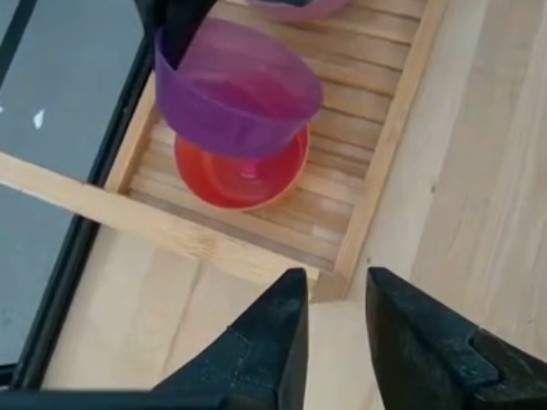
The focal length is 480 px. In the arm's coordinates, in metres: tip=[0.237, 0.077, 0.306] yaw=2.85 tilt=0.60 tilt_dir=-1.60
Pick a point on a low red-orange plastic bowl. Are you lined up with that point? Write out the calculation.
Low red-orange plastic bowl: pixel (241, 174)
Spot straight below the gripper: (377, 307)
Offset right in the picture ~ -0.120 m
Offset up in the picture ~ 0.121 m
Picture right, in the arm's axes = (cos(yaw), sin(yaw)) = (cos(2.85), sin(2.85)) = (-0.958, 0.287)
Picture up, in the arm's axes = (-sin(yaw), cos(yaw)) = (-0.287, -0.958)
Move = offset right * picture right + offset up * picture up = -0.120 * (-0.958, 0.287) + 0.121 * (-0.287, -0.958) = (0.080, -0.150) m
Target = tip + move = (0.237, 0.077) + (0.080, -0.150) = (0.317, -0.073) m
Length of the move = sqrt(0.080**2 + (-0.150)**2) = 0.170 m
Lined up (within 0.02 m)? 0.170 >= 0.02, so no
